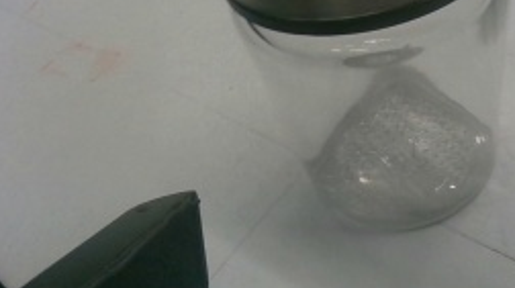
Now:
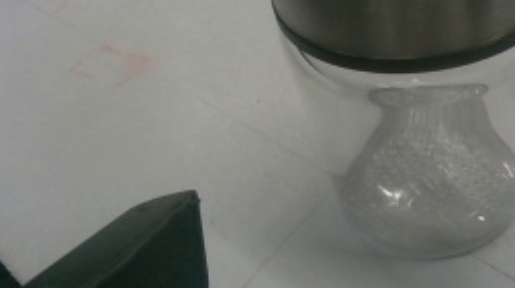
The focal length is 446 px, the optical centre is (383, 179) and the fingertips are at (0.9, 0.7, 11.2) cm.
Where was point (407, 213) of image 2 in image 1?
[379, 186]
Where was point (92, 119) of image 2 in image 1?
[67, 116]
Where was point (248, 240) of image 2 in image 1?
[222, 223]
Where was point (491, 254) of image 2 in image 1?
[461, 222]
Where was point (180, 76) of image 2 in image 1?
[152, 69]
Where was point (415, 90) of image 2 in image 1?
[368, 53]
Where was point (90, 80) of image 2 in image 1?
[64, 78]
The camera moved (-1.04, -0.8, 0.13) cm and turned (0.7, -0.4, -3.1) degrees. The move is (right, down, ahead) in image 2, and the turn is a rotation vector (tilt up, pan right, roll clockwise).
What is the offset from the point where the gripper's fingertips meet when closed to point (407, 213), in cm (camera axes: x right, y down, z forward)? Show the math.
Same point in image 1: (379, 186)
Lens distortion: small
With the camera's turn undone = (379, 186) rotated by (-0.7, 0.4, 3.1) degrees = (382, 191)
Disparity in x = 382 - 407 = -25 px
Pixels from centre = 382 - 383 = -1 px
Depth = (focal length · move right - pixels from centre · move ahead) / disparity = (446 · (-1.04) - (-1) · 0.13) / (-25) = (-463.84 - (-0.13)) / (-25) = -463.71 / (-25) = 18.5 cm
Right of the camera = (x - centre x) · depth / focal length = (407 - 383) · 18.5 / 446 = 1.0 cm
Down from the camera = (y - centre y) · depth / focal length = (213 - 179) · 18.5 / 446 = 1.4 cm
Offset = (right, down, depth) - fingertips = (1.0, 1.4, 18.5) - (0.9, 0.7, 11.2) = (0.1, 0.7, 7.3) cm
Between the fingers? no
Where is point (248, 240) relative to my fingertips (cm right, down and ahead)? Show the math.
Same point in image 1: (222, 223)
Lens distortion: small
With the camera's turn undone = (222, 223) rotated by (-0.7, 0.4, 3.1) degrees = (223, 220)
Disparity in x = 223 - 248 = -25 px
Pixels from centre = 223 - 383 = -160 px
Depth = (focal length · move right - pixels from centre · move ahead) / disparity = (446 · (-1.04) - (-160) · 0.13) / (-25) = (-463.84 - (-20.8)) / (-25) = -443.04 / (-25) = 17.7 cm
Right of the camera = (x - centre x) · depth / focal length = (248 - 383) · 17.7 / 446 = -5.4 cm
Down from the camera = (y - centre y) · depth / focal length = (240 - 179) · 17.7 / 446 = 2.4 cm
Offset = (right, down, depth) - fingertips = (-5.4, 2.4, 17.7) - (0.9, 0.7, 11.2) = (-6.3, 1.7, 6.5) cm
Between the fingers? no
